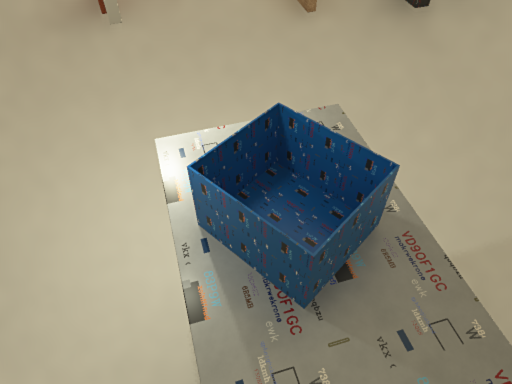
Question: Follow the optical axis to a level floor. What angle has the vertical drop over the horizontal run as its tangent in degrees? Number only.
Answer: 49

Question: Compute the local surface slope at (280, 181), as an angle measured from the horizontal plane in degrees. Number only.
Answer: 0

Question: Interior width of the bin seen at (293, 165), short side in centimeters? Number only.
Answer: 31

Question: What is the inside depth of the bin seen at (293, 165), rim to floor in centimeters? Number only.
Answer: 21

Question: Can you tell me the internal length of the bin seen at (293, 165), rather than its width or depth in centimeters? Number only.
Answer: 34

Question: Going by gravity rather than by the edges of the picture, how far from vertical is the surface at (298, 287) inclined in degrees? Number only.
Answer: 0

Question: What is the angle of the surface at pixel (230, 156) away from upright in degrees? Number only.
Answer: 0

